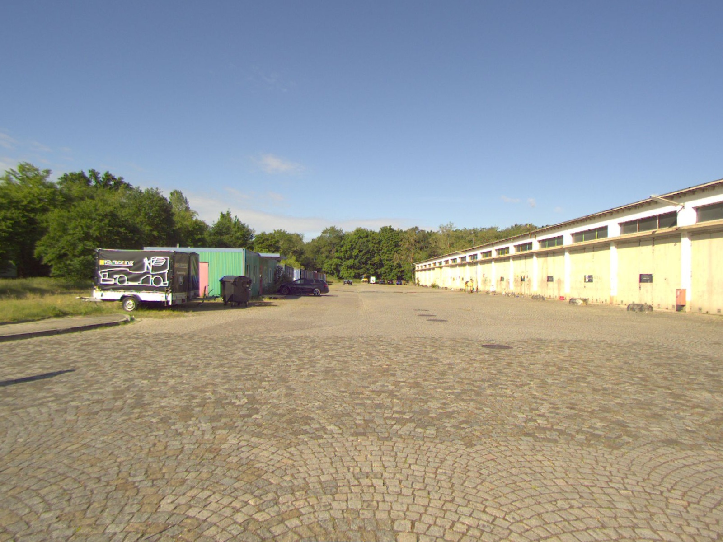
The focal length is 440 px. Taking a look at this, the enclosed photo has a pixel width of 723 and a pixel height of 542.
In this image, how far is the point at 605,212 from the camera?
28.6 m

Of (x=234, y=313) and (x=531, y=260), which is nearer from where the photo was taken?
(x=234, y=313)

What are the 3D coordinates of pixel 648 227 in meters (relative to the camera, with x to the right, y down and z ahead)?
(15.07, -2.17, 24.13)

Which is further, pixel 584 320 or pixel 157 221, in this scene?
pixel 157 221

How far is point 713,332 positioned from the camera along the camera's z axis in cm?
1279

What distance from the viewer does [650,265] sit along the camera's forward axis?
24571mm

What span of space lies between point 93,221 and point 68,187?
37668 millimetres

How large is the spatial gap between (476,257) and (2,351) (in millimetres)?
55331

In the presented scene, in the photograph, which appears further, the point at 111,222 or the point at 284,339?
the point at 111,222

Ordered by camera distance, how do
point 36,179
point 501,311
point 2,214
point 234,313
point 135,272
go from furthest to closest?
point 36,179 → point 2,214 → point 501,311 → point 135,272 → point 234,313

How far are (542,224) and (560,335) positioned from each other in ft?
92.8

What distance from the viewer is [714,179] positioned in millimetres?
19860

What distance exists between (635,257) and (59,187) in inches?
2986

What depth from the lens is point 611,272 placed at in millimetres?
28074

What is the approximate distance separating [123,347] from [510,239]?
1678 inches

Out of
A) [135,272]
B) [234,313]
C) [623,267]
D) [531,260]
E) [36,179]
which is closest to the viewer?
[234,313]

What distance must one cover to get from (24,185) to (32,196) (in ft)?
8.41

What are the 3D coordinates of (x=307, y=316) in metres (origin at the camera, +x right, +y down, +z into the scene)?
(-1.84, 1.48, 15.07)

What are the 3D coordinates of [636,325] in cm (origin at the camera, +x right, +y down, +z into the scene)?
(868, 167, 1444)

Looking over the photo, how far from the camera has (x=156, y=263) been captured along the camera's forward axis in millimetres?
16971

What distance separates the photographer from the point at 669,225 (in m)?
22.8

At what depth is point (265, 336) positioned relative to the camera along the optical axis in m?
10.3

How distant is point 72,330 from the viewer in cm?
1054
